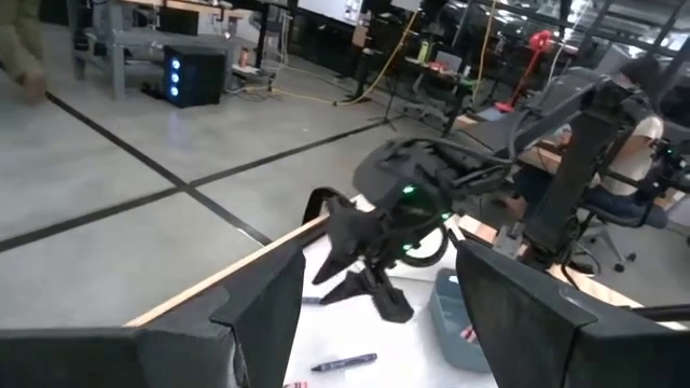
The extra depth of the surface at column 272, row 146 over the surface at column 197, row 160 is 0.53 m.
From where the picture was taken, the surface at column 571, row 177 is about 0.59 m away.
The front-to-back separation from the surface at column 436, row 149 back to the surface at column 106, row 141 is 1.79 m.
Relative to the camera, the surface at column 215, row 109 sits at a depth of 3.14 m.
The photo places the surface at column 43, row 322 at a depth of 1.14 m.
